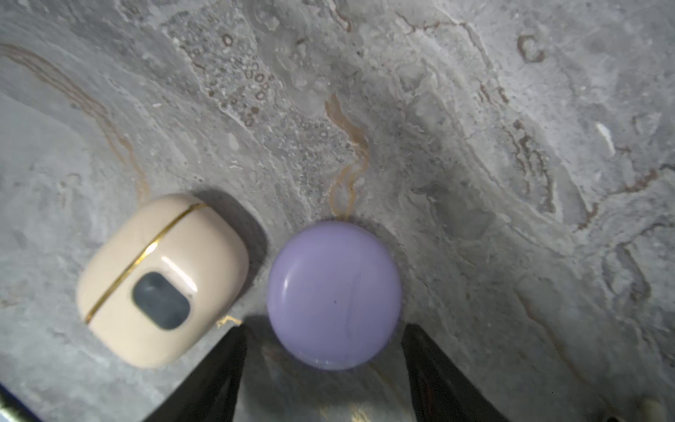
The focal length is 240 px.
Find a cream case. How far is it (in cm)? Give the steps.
Position in the image: (162, 279)
Edges: (115, 234), (210, 327)
Apparent size = sqrt((210 - 115)^2 + (327 - 234)^2) = 133 px
Real size: about 4.3 cm
Distance from the camera = focal length * real size / apparent size = 240 * 4.3 / 133 = 7.8 cm
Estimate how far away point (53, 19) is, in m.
0.100
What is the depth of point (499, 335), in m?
0.102
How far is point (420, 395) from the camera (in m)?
0.085
